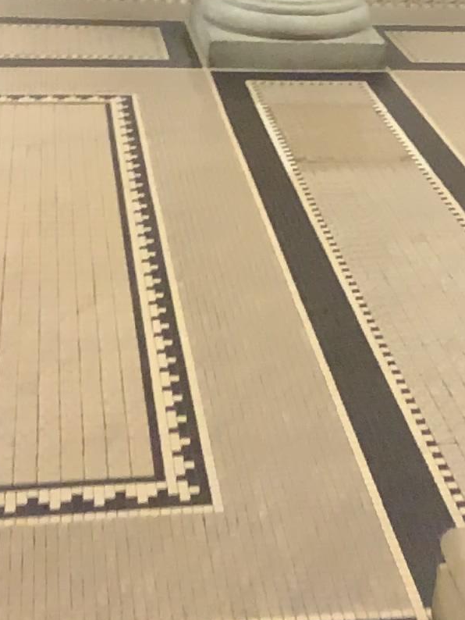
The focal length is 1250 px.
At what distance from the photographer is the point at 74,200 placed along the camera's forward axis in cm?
359

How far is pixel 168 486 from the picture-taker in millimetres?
2390

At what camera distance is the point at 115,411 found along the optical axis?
8.59ft

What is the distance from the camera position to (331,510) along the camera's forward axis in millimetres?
2339

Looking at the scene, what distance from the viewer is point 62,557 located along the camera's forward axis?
2.19 m

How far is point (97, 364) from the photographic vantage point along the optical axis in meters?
2.78

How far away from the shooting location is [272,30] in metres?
4.88

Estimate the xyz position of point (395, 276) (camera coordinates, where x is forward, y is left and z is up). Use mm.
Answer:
(3242, -427, 89)

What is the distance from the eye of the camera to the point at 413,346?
292cm

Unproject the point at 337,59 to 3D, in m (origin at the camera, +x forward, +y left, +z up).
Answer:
(4.88, -0.42, 1.00)

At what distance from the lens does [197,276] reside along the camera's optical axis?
125 inches
